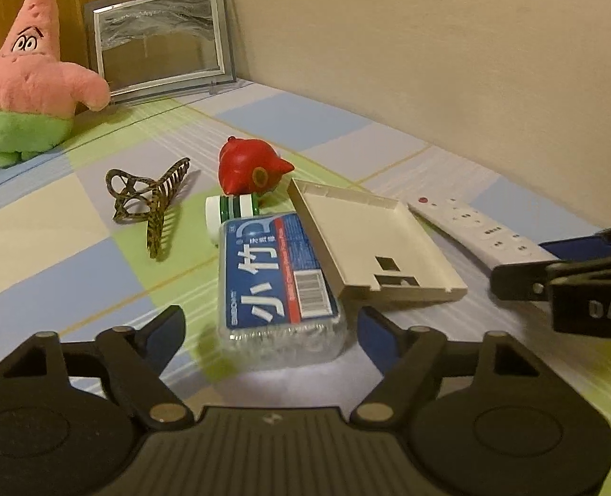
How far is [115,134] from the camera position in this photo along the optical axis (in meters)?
0.375

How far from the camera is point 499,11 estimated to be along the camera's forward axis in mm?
211

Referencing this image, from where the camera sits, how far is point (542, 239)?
22.5 cm

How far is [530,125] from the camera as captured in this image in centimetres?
24.8

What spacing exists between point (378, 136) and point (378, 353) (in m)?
0.274

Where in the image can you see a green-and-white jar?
(234, 209)

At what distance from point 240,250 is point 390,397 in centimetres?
12.5

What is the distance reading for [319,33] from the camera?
363 mm

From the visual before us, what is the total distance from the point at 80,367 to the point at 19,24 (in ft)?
1.604

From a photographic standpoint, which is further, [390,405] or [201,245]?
[201,245]

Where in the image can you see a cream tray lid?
(371,241)

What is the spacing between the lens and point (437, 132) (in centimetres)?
32.7

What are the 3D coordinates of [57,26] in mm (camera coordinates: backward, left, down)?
(-316, 328, -295)

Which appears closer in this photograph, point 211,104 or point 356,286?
point 356,286

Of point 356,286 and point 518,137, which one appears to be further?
point 518,137

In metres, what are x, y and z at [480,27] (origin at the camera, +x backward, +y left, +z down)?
(-0.233, -0.156, -0.184)

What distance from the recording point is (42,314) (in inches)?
7.01

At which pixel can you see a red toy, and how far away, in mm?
[248,166], 232 mm

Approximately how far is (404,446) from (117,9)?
57.3 centimetres

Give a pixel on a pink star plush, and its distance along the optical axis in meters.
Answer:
[21, 82], 0.274 meters

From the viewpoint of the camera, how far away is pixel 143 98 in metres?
0.446

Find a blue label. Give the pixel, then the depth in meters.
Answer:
(276,275), 0.164 meters
